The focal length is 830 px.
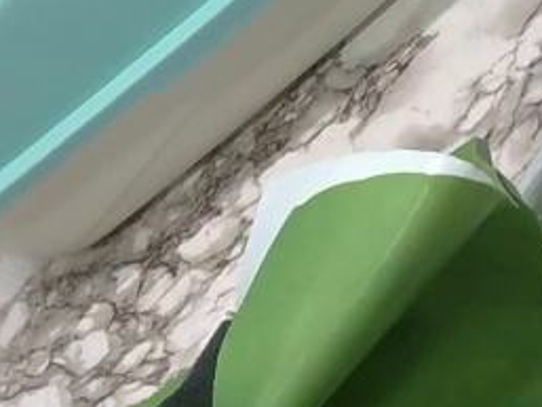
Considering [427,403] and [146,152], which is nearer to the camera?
[427,403]

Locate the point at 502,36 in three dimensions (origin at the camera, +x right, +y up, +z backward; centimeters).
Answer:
(12.0, 8.6, -42.7)

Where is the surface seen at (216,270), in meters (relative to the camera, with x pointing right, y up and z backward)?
(-0.030, -0.037, -0.448)

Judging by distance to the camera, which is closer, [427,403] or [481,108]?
[427,403]

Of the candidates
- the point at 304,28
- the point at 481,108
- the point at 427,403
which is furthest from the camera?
the point at 304,28

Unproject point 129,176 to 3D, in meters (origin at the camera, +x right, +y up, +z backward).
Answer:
(-0.077, 0.015, -0.454)

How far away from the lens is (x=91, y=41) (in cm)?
39.2

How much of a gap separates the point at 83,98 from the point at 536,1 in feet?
0.772

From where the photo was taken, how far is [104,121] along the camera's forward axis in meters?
0.406

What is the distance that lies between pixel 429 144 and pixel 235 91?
0.353 feet

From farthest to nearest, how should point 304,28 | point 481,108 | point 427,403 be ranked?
point 304,28 > point 481,108 > point 427,403

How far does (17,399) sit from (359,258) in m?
0.431

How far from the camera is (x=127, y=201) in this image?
0.475 metres

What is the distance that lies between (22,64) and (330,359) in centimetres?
33.5

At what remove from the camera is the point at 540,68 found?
407mm

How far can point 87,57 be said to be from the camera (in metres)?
0.396

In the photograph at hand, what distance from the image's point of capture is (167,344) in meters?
0.440

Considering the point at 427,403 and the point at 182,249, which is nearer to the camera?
the point at 427,403

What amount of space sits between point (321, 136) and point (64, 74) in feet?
0.463

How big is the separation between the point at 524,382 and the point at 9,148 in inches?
13.12

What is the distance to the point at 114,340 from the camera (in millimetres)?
460

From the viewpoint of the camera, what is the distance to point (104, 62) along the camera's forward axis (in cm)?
40.0

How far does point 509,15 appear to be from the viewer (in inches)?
16.96
